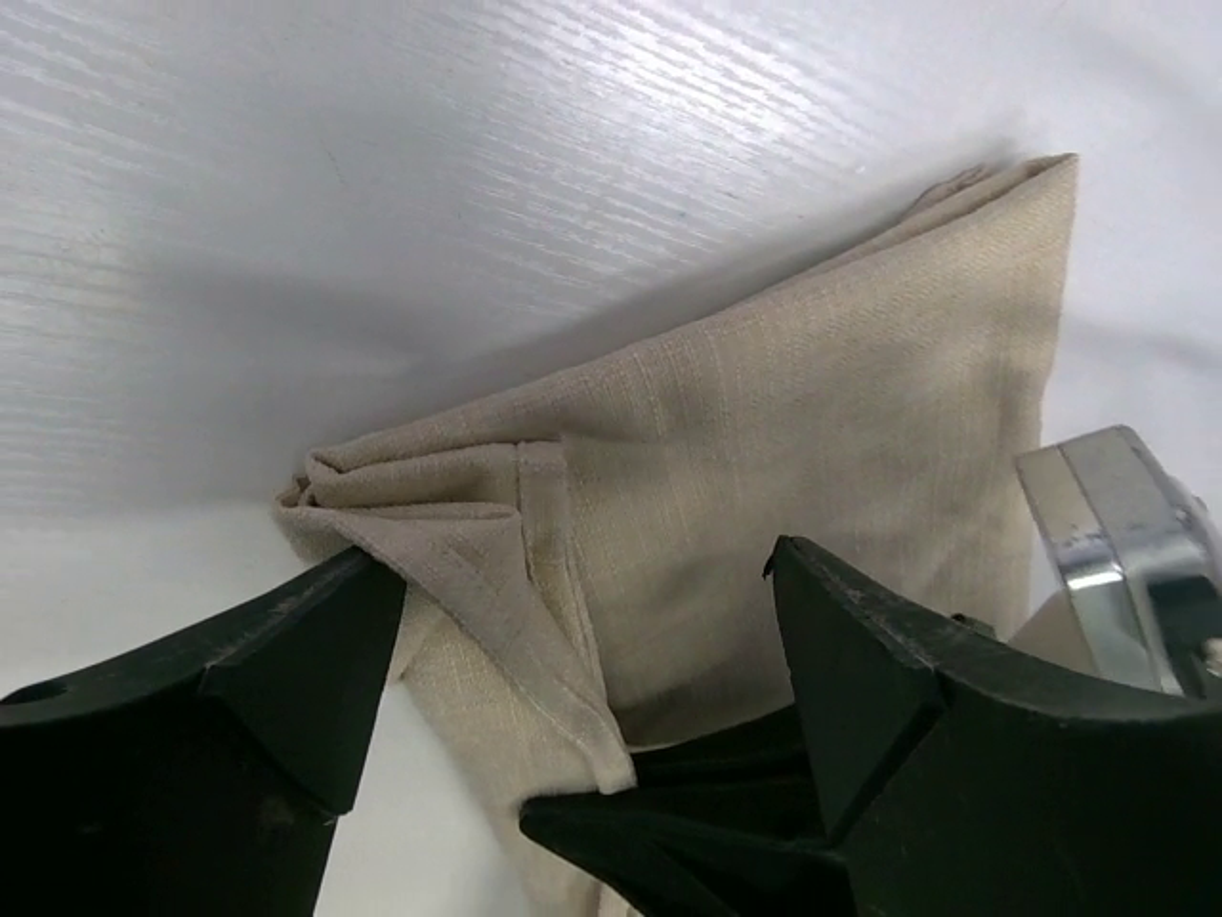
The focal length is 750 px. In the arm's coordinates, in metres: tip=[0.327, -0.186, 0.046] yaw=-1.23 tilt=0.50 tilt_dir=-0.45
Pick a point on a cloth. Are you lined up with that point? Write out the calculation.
Cloth: pixel (583, 520)
Spot straight below the gripper: (557, 498)
Error right in the picture: about 0.008 m
Error up in the picture: about -0.012 m
Picture right, in the arm's axes = (cos(yaw), sin(yaw)) = (cos(-1.23), sin(-1.23)) = (0.334, -0.942)
Picture up, in the arm's axes = (-sin(yaw), cos(yaw)) = (0.942, 0.334)
Move = error right * picture right + error up * picture up = 0.008 * (0.334, -0.942) + (-0.012) * (0.942, 0.334) = (-0.009, -0.012) m
Target = tip + move = (0.327, -0.186) + (-0.009, -0.012) = (0.318, -0.198) m
Distance to move = sqrt((-0.009)^2 + (-0.012)^2) = 0.015 m
Lined up (within 0.02 m)? 0.015 < 0.02, so yes
